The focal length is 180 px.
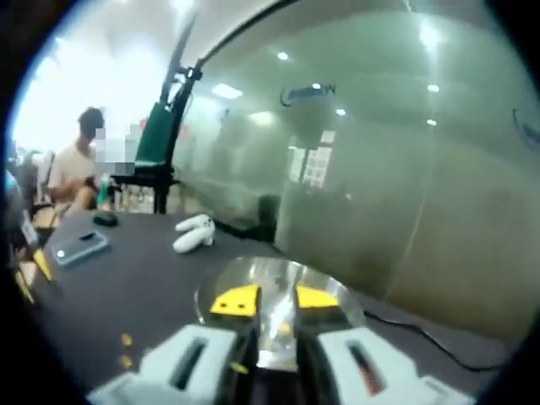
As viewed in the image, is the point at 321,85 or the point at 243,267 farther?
the point at 321,85

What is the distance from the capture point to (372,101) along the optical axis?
1.175 feet

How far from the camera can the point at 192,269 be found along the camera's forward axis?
0.335 m

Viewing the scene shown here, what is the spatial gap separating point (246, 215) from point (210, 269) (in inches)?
15.92

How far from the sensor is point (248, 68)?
801 mm

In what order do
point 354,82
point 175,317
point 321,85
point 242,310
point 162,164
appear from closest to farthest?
point 242,310
point 175,317
point 354,82
point 321,85
point 162,164

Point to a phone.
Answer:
(79, 245)

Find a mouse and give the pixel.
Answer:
(104, 220)

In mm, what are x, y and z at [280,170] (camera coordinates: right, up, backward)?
(38, 111, -608)

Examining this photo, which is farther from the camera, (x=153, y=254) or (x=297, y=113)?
(x=297, y=113)

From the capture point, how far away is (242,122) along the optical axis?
0.797 metres

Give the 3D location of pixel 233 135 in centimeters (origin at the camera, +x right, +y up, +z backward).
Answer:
(-18.7, 34.0, -84.8)

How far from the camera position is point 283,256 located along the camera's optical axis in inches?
19.86

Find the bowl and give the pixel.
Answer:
[337, 296]

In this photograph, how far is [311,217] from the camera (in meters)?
0.517

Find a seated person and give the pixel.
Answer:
(75, 169)

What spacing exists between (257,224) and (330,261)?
1.079 ft

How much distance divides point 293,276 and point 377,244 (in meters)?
0.237

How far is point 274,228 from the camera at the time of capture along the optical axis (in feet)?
2.084

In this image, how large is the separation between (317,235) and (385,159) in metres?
0.285

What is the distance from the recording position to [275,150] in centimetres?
62.6
